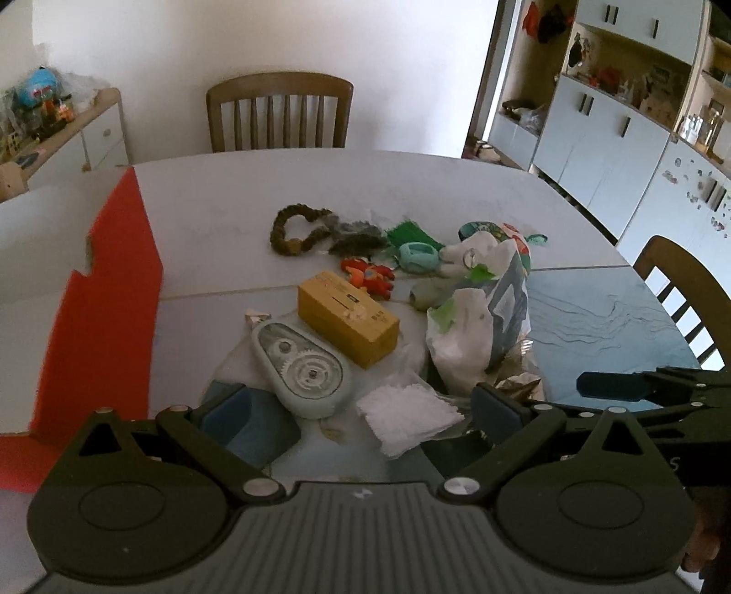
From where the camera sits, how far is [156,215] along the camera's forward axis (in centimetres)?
33.1

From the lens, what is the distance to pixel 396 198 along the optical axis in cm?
40.0

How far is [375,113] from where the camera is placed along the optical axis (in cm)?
107.4

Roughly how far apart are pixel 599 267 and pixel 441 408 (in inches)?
13.40

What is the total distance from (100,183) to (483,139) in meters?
3.147

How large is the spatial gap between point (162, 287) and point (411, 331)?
215 millimetres

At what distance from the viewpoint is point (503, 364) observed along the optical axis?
0.673ft

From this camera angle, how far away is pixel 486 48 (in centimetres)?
93.5

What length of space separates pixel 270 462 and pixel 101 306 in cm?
13.1

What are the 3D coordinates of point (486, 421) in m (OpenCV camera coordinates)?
(0.046, 0.043, 0.115)

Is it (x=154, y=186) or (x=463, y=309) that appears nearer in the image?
(x=463, y=309)

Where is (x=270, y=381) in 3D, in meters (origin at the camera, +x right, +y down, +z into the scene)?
(-0.058, 0.049, 0.208)

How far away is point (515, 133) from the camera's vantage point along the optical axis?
7.704 feet

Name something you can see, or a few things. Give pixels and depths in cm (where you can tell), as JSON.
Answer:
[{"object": "braided brown ring", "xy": [297, 229]}, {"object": "red toy", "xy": [370, 277], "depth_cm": 27.7}, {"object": "yellow box", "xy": [347, 318], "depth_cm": 22.4}, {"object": "pale green tape dispenser", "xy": [304, 368], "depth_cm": 21.4}, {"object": "white tissue", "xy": [409, 418], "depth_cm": 18.6}, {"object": "green ring", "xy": [416, 256]}]

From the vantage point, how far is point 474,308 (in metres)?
0.201

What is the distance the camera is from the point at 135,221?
8.03 inches

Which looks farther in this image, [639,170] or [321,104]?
[639,170]

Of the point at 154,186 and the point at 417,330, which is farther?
the point at 154,186
